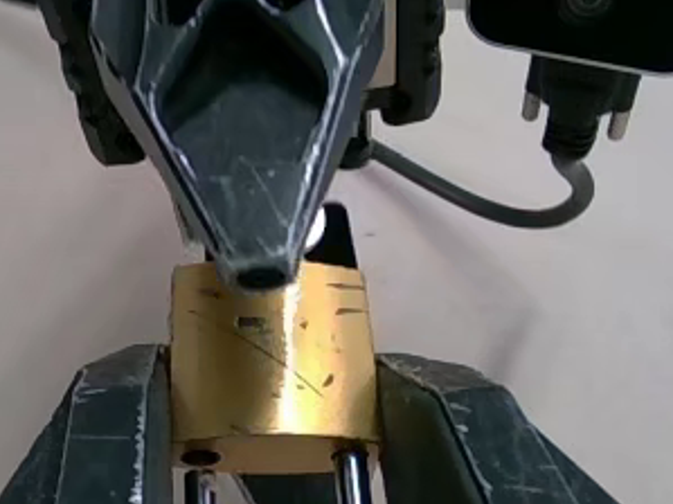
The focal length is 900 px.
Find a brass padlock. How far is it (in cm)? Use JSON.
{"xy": [273, 367], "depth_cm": 9.7}
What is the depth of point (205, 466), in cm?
10.7
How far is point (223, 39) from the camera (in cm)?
8.9
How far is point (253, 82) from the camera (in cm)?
8.8
